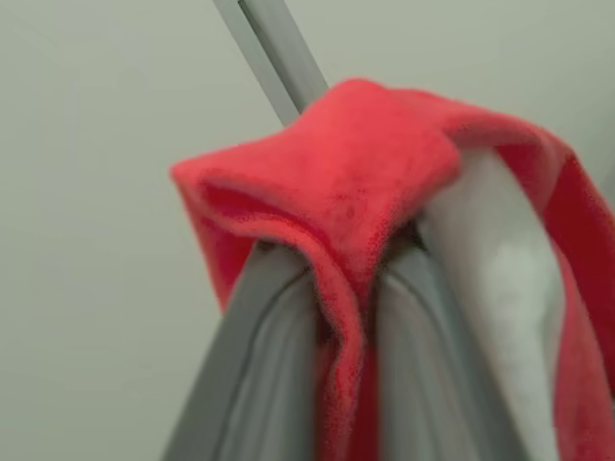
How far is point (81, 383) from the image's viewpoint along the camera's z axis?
0.606 metres

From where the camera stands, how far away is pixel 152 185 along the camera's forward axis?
64.5 cm

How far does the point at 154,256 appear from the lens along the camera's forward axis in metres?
0.651

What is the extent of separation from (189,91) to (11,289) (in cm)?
25.7

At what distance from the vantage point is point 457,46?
934 millimetres

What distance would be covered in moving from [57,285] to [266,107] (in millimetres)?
295

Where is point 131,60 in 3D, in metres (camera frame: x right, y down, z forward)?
(-0.170, -0.167, 0.630)

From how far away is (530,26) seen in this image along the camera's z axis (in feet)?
3.435

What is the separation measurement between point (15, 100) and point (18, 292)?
16.6 centimetres

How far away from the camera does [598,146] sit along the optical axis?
115.8 centimetres

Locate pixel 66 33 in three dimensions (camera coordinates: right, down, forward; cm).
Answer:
(-22.0, -18.2, 59.0)

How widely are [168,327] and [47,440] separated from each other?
0.142 meters

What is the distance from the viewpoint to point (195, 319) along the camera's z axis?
676 millimetres

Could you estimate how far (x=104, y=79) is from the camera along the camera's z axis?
0.615 m

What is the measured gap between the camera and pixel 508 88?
100.4cm

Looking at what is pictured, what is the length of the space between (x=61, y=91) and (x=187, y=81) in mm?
131

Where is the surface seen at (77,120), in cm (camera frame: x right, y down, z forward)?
(-21.0, -10.2, 59.9)
